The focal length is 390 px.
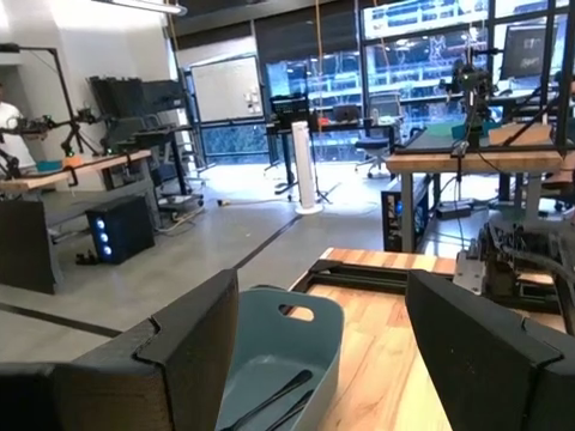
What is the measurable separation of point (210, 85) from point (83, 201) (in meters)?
2.692

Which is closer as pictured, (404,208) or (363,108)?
(404,208)

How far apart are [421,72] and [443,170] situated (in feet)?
8.950

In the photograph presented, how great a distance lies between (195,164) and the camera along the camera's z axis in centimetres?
533.4

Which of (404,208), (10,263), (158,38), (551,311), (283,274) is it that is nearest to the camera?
(551,311)

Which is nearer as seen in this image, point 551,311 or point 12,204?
point 551,311

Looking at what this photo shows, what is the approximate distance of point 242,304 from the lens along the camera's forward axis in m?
0.579

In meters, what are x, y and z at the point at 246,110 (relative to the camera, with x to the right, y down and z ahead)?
(-0.539, -1.361, 5.045)

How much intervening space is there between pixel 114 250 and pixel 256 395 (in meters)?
2.813

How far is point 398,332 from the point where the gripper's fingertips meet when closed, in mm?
578

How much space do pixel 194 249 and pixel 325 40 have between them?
2858mm

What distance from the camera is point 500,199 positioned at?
113.29 inches

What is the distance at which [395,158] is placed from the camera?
192.5 centimetres

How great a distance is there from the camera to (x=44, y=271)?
2.722 meters

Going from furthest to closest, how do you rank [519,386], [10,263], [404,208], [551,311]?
[10,263] → [404,208] → [551,311] → [519,386]

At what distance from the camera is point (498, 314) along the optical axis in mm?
76

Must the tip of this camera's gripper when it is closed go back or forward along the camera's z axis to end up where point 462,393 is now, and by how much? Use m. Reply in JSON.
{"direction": "back", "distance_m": 0.031}

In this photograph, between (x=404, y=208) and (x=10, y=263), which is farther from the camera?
(x=10, y=263)

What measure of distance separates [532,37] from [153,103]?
3.150 metres

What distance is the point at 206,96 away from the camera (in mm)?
5197

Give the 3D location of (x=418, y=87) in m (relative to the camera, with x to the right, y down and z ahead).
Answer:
(1.409, -1.374, 4.174)

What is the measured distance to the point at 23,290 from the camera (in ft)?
9.216

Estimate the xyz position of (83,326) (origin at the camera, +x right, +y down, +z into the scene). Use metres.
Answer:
(-1.195, 0.647, 2.243)

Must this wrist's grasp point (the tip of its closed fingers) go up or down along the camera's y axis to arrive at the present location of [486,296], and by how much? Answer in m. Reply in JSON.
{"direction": "down", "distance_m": 0.121}

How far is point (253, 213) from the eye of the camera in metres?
3.838

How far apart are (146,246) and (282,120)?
1785mm

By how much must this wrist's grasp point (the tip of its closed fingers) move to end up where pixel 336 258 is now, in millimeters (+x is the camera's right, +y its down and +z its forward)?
(105, 81, 811)
